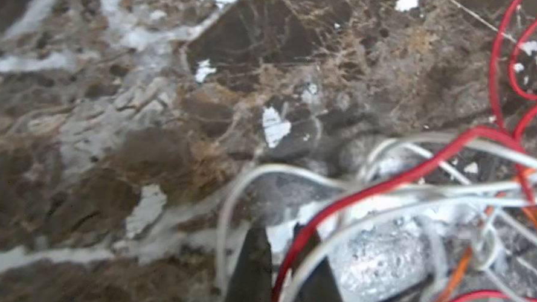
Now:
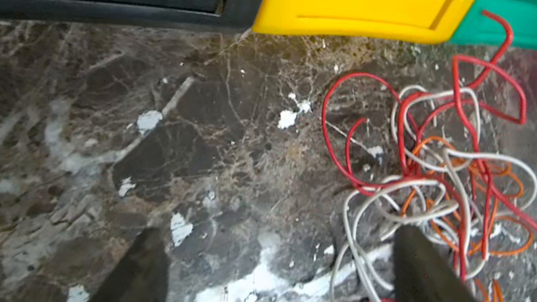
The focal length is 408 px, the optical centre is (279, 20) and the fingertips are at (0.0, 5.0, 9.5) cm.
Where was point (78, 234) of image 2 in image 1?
[148, 124]
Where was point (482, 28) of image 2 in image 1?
out of view
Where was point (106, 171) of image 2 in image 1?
[179, 51]
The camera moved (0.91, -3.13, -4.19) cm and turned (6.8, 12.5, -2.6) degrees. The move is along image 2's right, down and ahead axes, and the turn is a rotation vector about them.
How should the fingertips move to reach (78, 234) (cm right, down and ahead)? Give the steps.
In image 1: (148, 124)
Lens distortion: small
Corrected for the turn = (148, 124) rotated by (-6.8, -12.5, 2.6) degrees = (26, 183)
Disparity in x = 26 - 78 = -52 px
Pixels from centre = 26 - 279 = -253 px
Depth = (focal length × move right - pixels from centre × move ahead) / disparity = (408 × 0.91 - (-253) × (-4.19)) / (-52) = (371.28 - 1060.07) / (-52) = -688.79 / (-52) = 13.2 cm
Right of the camera ≈ -6.5 cm
Down from the camera ≈ 6.5 cm
Offset = (right, down, depth) - fingertips = (-6.5, 6.5, 13.2) - (0.0, 5.0, 9.5) = (-6.5, 1.5, 3.7) cm
Between the fingers? no
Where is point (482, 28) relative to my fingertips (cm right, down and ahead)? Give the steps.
In image 1: out of view, so can't triangulate
Estimated depth ≈ 22.9 cm
Right of the camera = (x - centre x) × depth / focal length = (482 - 279) × 22.9 / 408 = 11.4 cm
Down from the camera = (y - centre y) × depth / focal length = (28 - 20) × 22.9 / 408 = 0.4 cm
Offset = (right, down, depth) - fingertips = (11.4, 0.4, 22.9) - (0.0, 5.0, 9.5) = (11.4, -4.6, 13.4) cm
Between the fingers? no
